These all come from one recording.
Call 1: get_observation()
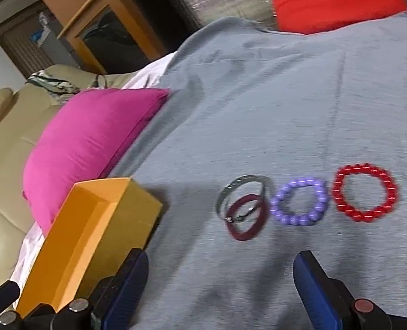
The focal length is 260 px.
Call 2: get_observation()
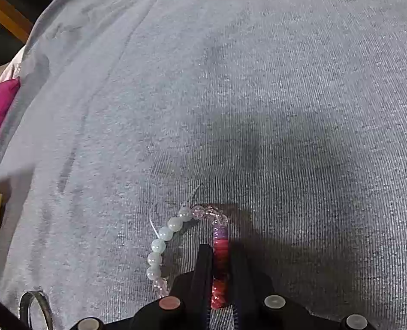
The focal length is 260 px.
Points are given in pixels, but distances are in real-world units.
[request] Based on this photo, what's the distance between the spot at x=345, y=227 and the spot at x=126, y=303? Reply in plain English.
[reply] Straight-line distance, the spot at x=345, y=227 to the spot at x=126, y=303: 12.4 centimeters.
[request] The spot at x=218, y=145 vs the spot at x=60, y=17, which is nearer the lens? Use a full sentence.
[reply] Looking at the spot at x=218, y=145 and the spot at x=60, y=17, what sits nearer the lens is the spot at x=218, y=145.
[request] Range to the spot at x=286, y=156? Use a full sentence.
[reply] The spot at x=286, y=156 has a depth from the camera of 13.1 centimeters.
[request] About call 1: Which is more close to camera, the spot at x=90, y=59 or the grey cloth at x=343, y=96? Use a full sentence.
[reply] The nearer to the camera, of the spot at x=90, y=59 and the grey cloth at x=343, y=96, is the grey cloth at x=343, y=96.
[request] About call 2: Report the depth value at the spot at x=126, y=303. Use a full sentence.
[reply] The spot at x=126, y=303 appears at a camera distance of 13.3 centimeters.
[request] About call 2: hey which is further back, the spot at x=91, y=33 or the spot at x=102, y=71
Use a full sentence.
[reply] Of the spot at x=91, y=33 and the spot at x=102, y=71, the one sitting further away is the spot at x=91, y=33.
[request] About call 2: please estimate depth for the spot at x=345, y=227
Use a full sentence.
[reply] The scene depth at the spot at x=345, y=227 is 10.1 centimeters.
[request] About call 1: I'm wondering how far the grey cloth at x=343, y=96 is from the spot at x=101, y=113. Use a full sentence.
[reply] The distance of the spot at x=101, y=113 from the grey cloth at x=343, y=96 is about 46.2 centimeters.
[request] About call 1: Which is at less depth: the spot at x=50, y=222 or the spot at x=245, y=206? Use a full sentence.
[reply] Comparing how far the spot at x=50, y=222 and the spot at x=245, y=206 are from the camera, the nearer is the spot at x=245, y=206.
